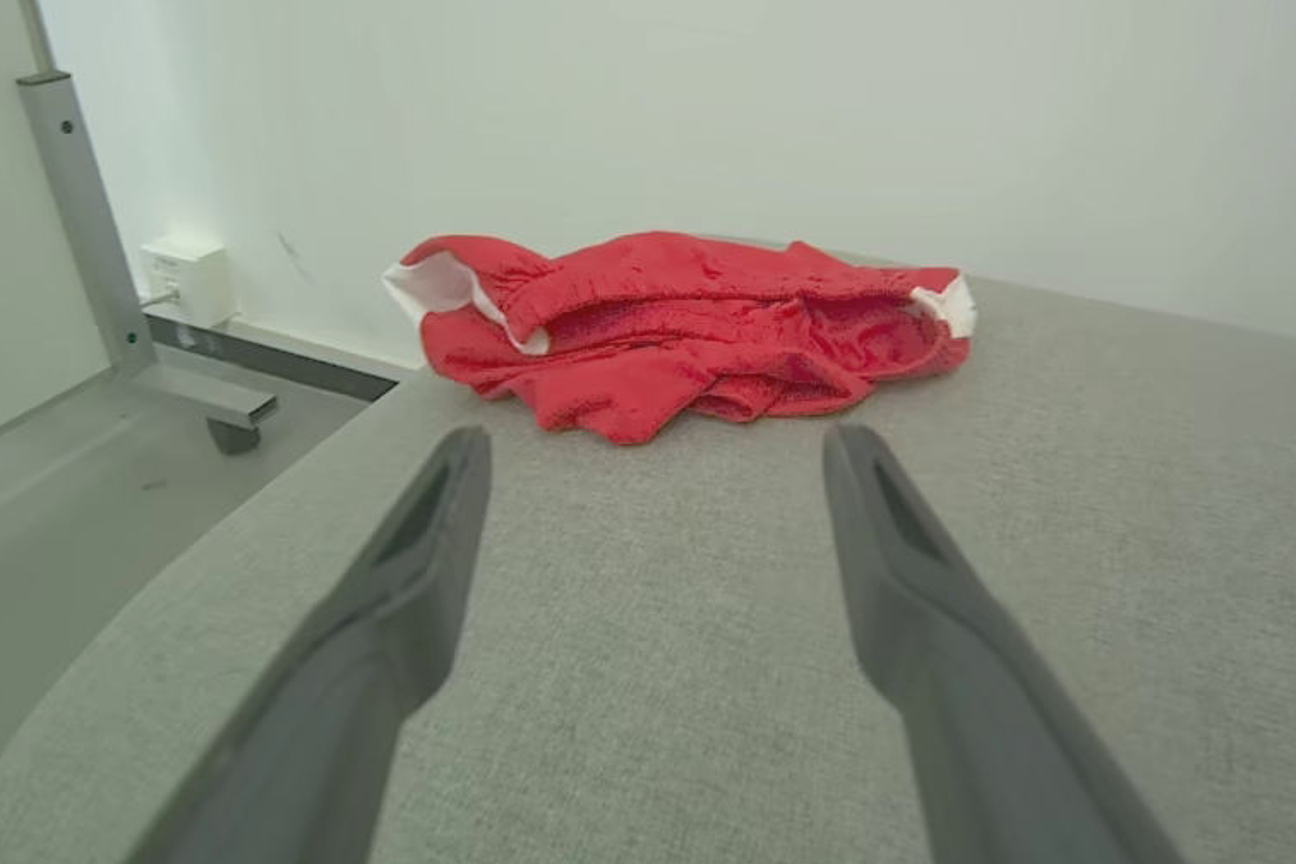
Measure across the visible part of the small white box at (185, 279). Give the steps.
Real size: about 10.1 cm
Edges: (176, 239), (197, 326)
Size in pixels = sqrt((197 - 176)^2 + (326 - 239)^2) = 89 px
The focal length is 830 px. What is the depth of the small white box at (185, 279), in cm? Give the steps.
Distance = focal length * real size / size in pixels = 830 * 10.1 / 89 = 94.2 cm
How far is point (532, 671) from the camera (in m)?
0.25
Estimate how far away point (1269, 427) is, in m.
0.35
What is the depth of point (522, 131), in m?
0.74
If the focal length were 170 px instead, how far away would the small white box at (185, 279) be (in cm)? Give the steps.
Distance = focal length * real size / size in pixels = 170 * 10.1 / 89 = 19.3 cm
